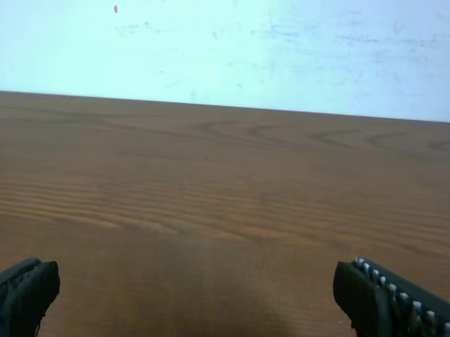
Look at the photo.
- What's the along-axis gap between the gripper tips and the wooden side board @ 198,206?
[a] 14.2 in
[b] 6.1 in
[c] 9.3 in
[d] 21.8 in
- [c] 9.3 in
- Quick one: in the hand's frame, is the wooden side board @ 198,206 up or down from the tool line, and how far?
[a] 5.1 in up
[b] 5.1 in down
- [b] 5.1 in down
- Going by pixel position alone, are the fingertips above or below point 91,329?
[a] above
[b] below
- [a] above
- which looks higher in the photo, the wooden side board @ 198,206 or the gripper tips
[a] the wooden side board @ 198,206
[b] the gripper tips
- [a] the wooden side board @ 198,206
